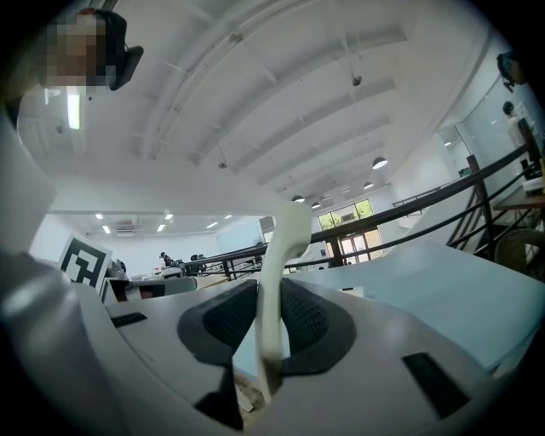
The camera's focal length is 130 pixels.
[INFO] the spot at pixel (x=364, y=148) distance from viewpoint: 4.414 metres
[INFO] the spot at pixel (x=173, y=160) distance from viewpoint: 3.015 metres
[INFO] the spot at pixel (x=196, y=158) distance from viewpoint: 3.366 metres
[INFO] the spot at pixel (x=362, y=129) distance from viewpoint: 3.446 metres
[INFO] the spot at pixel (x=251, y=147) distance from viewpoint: 3.851 metres
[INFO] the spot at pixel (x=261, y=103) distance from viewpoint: 2.215 metres
